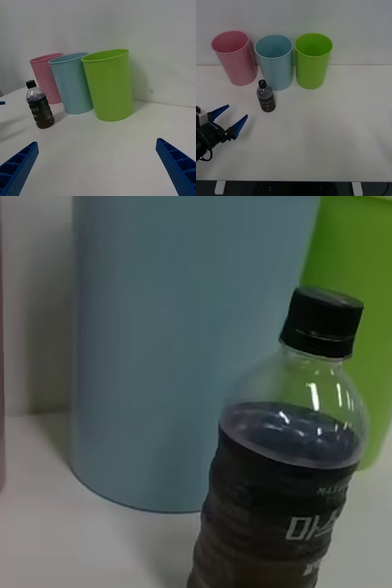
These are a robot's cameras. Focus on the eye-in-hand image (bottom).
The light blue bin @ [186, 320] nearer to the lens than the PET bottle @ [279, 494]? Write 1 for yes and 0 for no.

0

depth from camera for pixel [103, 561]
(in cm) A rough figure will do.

Around 32 cm.

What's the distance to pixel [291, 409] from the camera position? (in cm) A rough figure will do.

23 cm, roughly.

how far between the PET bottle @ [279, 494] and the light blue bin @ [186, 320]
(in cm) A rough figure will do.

They're about 14 cm apart.

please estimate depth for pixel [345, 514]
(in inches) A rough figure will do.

Roughly 16 in.

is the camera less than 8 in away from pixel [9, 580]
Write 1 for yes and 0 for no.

0

